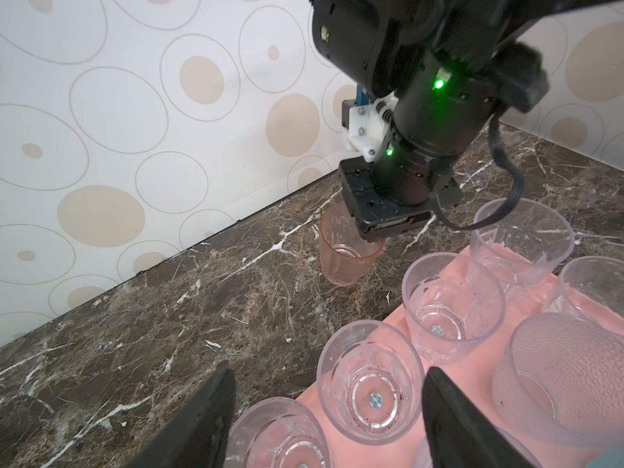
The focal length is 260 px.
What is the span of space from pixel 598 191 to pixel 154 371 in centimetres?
65.7

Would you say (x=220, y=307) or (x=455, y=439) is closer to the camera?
(x=455, y=439)

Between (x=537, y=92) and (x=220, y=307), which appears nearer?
(x=537, y=92)

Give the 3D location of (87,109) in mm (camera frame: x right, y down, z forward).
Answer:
(-282, -148, 351)

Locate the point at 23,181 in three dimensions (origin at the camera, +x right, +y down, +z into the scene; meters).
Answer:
(-0.374, -0.065, 0.366)

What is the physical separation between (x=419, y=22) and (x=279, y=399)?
0.787 feet

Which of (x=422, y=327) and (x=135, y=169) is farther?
(x=135, y=169)

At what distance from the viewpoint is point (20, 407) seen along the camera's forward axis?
366 millimetres

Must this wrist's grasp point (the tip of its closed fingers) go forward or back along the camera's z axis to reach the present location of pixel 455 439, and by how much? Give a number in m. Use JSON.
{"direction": "back", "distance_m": 0.024}

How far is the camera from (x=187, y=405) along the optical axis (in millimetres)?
77

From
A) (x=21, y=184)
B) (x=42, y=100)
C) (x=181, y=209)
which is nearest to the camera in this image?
(x=42, y=100)

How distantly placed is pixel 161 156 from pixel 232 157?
0.344 feet

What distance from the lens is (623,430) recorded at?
0.142 metres

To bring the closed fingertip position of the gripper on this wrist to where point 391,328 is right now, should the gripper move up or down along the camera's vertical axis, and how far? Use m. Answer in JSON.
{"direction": "down", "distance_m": 0.024}

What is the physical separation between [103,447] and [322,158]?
506 mm

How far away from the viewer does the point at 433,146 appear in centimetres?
16.2

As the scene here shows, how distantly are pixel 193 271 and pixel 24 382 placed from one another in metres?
0.252

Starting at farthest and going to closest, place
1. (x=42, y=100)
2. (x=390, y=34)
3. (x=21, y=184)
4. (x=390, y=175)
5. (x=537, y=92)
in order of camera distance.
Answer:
(x=21, y=184), (x=42, y=100), (x=390, y=175), (x=390, y=34), (x=537, y=92)

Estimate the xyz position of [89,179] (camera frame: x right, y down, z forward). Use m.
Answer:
(-0.316, -0.072, 0.396)

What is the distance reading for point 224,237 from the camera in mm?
481

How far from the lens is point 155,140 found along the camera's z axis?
403mm

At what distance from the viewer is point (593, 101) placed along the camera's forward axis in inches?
16.42

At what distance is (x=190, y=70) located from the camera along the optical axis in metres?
0.372

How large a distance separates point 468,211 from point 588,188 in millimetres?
172

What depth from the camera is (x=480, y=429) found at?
0.063 meters

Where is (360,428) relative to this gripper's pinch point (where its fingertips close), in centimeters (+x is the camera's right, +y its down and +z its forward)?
(4.3, 12.5, 15.8)

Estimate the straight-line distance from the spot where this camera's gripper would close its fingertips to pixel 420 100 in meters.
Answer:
0.147
